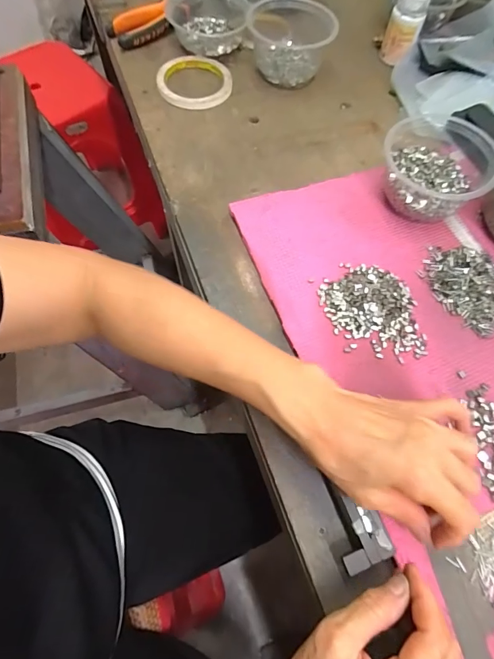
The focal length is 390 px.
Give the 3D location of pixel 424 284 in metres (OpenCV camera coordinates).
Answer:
(0.181, -0.046, 0.391)

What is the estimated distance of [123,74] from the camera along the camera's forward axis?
53.6 centimetres

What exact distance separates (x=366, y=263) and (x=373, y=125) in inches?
9.01

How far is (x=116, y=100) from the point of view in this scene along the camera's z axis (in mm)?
906

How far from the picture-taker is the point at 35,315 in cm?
26.5

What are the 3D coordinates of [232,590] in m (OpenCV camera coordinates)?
(-0.032, 0.587, 0.870)

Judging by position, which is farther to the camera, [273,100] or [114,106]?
[114,106]

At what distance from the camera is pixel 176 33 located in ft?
1.751

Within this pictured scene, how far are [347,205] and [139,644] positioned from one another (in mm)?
570

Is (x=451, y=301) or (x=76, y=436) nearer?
(x=451, y=301)

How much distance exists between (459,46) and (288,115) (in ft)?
0.863

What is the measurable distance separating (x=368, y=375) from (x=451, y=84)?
1.477 feet

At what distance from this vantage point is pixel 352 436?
9.74 inches

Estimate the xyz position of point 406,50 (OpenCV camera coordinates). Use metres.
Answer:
(0.225, -0.392, 0.540)

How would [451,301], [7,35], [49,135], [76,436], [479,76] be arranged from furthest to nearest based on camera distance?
1. [7,35]
2. [49,135]
3. [479,76]
4. [76,436]
5. [451,301]

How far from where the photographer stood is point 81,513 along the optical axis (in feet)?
1.162

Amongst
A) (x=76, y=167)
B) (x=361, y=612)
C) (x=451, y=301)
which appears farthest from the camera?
(x=76, y=167)

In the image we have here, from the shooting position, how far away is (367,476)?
0.246 meters

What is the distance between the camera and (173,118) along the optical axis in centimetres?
49.4

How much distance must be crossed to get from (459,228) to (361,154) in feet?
0.499

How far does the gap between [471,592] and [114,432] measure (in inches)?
16.08

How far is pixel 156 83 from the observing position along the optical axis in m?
0.507

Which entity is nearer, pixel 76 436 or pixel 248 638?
pixel 76 436
